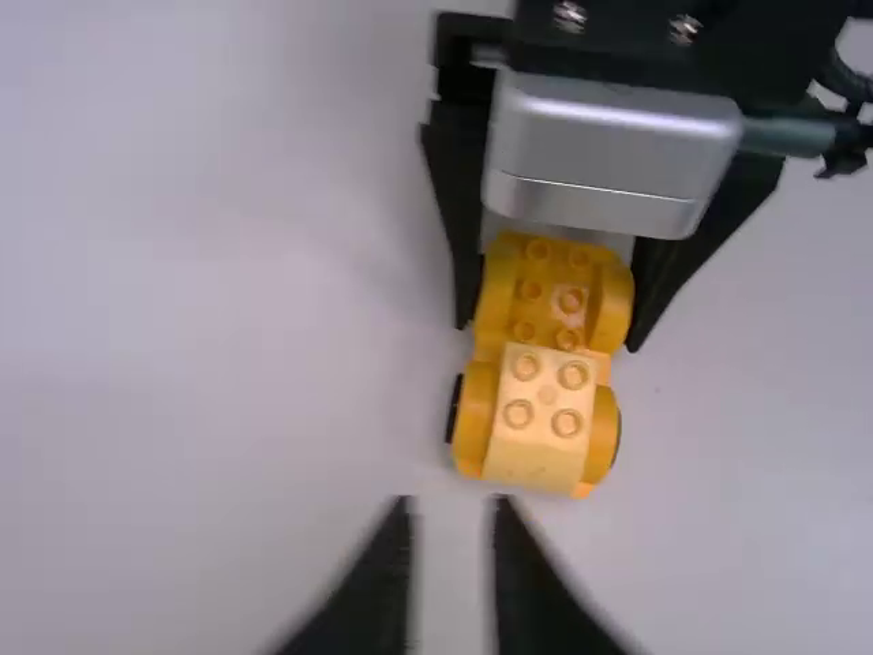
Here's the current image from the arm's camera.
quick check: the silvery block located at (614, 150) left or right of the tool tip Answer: right
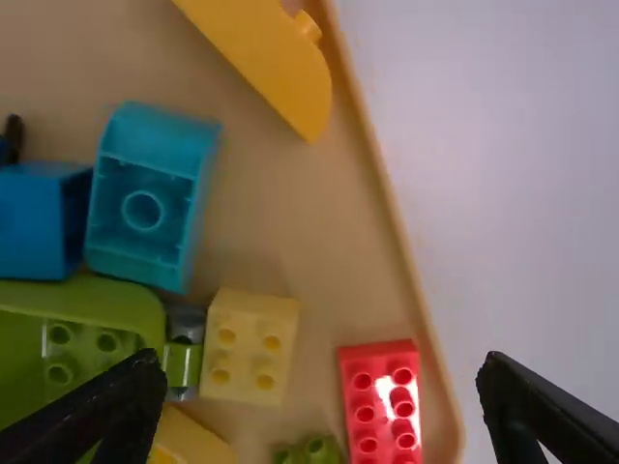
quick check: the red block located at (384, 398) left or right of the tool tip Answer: right
